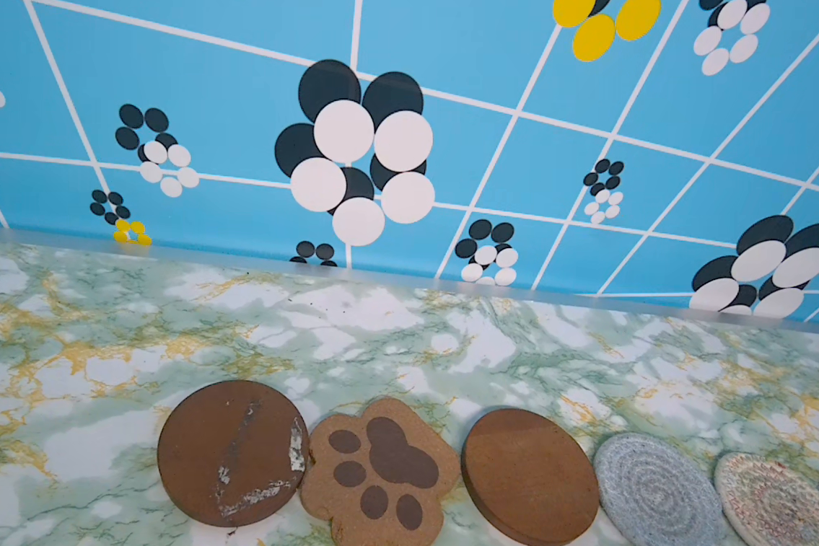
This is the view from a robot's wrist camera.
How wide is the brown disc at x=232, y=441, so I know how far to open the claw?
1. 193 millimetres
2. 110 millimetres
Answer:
2. 110 millimetres
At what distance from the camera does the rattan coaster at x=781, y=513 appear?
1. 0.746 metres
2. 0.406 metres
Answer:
2. 0.406 metres
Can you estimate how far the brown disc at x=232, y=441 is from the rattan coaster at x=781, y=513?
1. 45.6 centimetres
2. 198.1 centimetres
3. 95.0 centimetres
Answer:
1. 45.6 centimetres
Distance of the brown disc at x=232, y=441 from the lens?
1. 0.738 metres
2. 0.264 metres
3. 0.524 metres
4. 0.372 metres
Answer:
4. 0.372 metres
